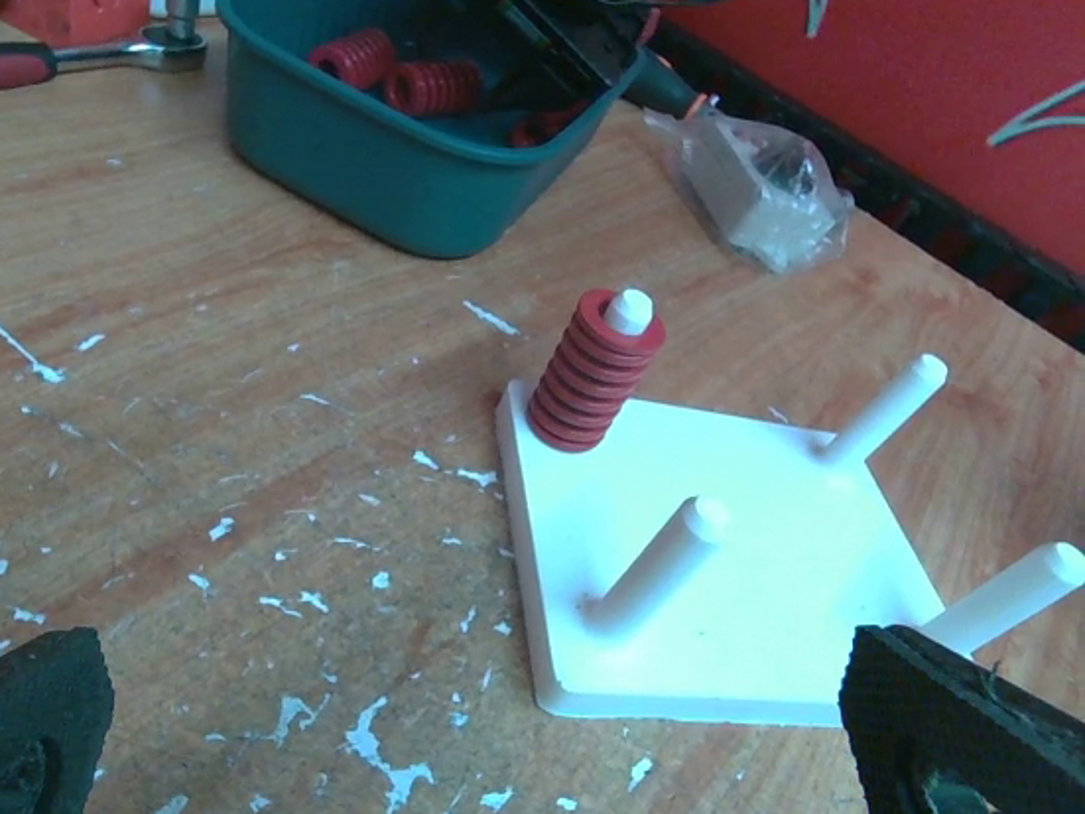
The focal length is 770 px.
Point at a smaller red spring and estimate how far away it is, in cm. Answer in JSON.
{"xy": [597, 365], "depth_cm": 24.6}
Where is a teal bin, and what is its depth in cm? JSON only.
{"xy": [436, 188], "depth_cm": 31.1}
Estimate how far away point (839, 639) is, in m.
0.249
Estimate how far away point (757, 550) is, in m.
0.265
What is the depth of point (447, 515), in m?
0.254
